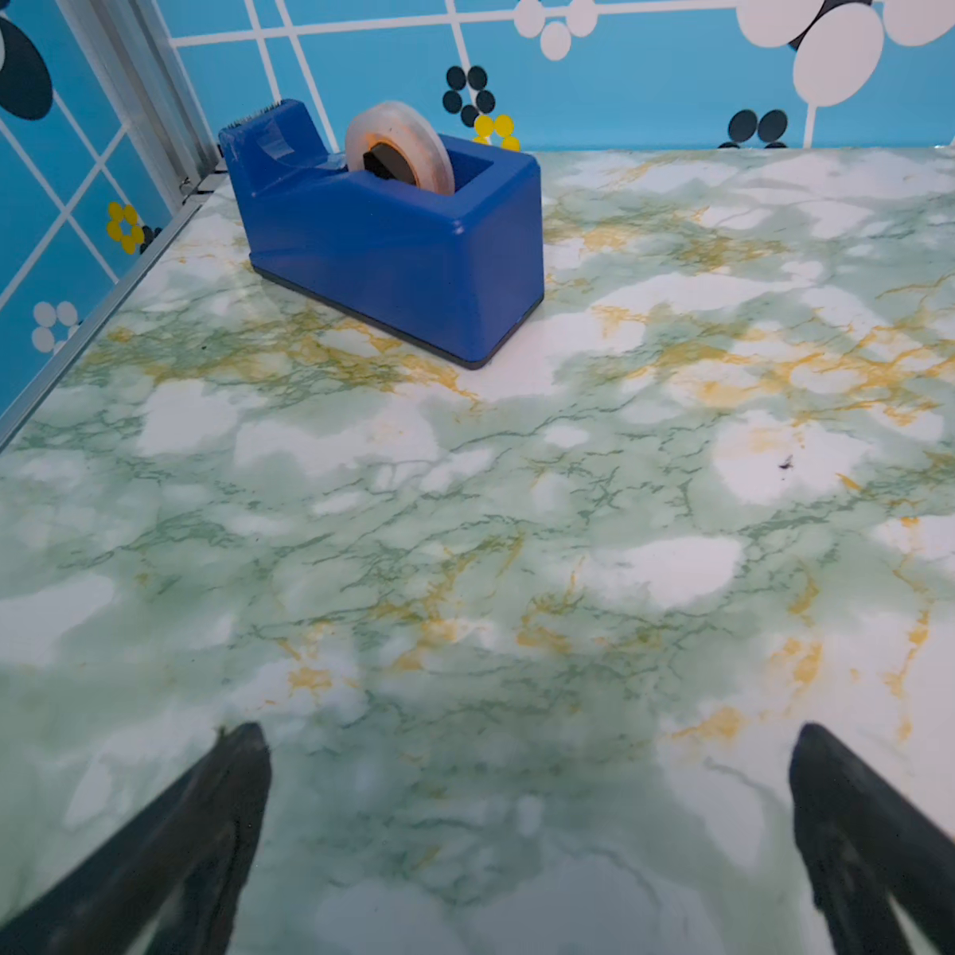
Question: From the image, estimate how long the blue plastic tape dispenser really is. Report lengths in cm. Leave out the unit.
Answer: 18

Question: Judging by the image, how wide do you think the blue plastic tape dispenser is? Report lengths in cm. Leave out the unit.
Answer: 10

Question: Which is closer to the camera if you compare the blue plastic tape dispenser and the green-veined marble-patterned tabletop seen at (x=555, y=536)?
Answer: green-veined marble-patterned tabletop

